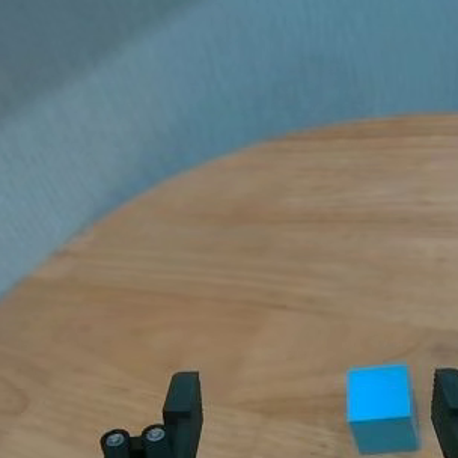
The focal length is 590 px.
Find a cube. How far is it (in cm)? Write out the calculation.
Position in the image: (381, 409)
Edge pixels: (377, 366), (385, 453)
Size in pixels = √((385 - 377)² + (453 - 366)²) = 87 px
Real size ≈ 4.2 cm
Depth = focal length × real size / size in pixels = 590 × 4.2 / 87 = 28.5 cm
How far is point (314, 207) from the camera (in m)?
0.462
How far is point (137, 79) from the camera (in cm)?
55.2
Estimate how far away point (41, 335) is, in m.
0.440
